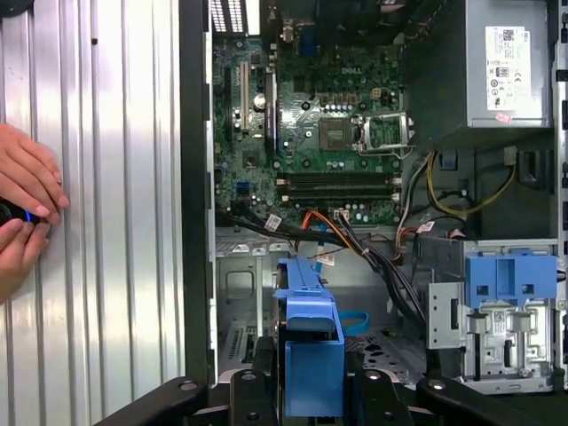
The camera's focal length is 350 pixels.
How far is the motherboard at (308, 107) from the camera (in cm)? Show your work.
Actual size ~ 20.7 cm
Opposite edges: (307, 208), (310, 48)
Size in pixels = sqrt((310 - 307)**2 + (208 - 48)**2) = 160 px
Distance = focal length * actual size / size in pixels = 350 * 20.7 / 160 = 45.3 cm
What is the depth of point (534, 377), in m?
0.325
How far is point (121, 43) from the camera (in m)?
0.465
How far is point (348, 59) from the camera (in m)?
0.460
